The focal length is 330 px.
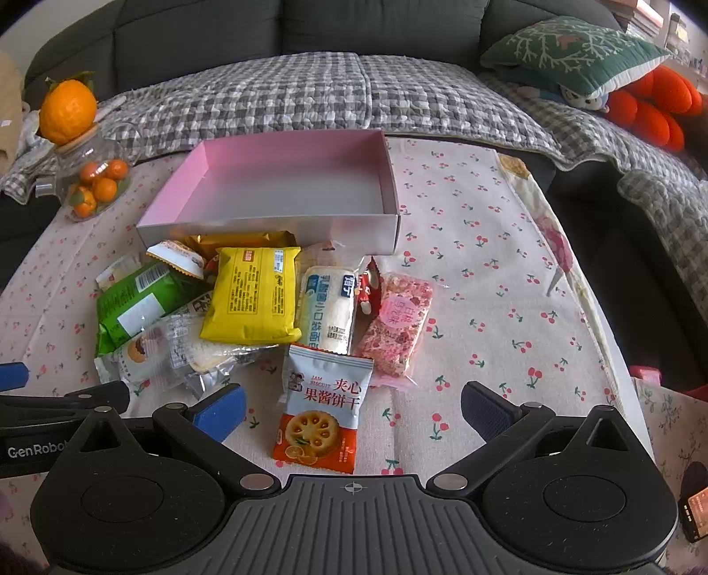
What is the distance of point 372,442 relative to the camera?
7.74 inches

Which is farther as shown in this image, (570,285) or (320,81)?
(320,81)

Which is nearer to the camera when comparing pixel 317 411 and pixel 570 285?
pixel 317 411

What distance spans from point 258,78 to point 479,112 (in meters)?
0.401

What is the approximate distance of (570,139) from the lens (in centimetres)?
44.2

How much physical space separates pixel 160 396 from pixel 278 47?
95.1 centimetres

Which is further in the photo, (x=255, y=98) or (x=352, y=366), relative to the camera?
(x=255, y=98)

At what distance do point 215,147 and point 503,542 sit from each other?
0.486 metres

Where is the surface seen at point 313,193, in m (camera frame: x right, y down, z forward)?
(-0.048, -0.129, 0.365)

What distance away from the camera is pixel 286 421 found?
0.603 feet

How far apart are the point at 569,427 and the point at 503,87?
880 millimetres

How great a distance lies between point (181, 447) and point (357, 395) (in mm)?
121

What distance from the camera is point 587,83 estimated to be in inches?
16.48

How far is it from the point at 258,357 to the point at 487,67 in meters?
0.958

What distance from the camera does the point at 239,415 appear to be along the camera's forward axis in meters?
0.115

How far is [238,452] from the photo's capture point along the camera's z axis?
18.9cm

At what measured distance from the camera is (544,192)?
1.665ft

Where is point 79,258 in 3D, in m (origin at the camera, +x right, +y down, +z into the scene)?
(-0.361, -0.061, 0.318)

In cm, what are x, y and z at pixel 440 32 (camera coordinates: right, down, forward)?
(23.3, -74.5, 65.2)

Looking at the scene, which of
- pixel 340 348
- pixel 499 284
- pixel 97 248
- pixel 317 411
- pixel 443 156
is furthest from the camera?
pixel 443 156

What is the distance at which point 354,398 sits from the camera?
7.07 inches

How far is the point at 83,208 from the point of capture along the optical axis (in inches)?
13.92

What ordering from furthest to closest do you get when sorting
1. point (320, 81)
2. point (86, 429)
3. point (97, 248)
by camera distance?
point (320, 81)
point (97, 248)
point (86, 429)
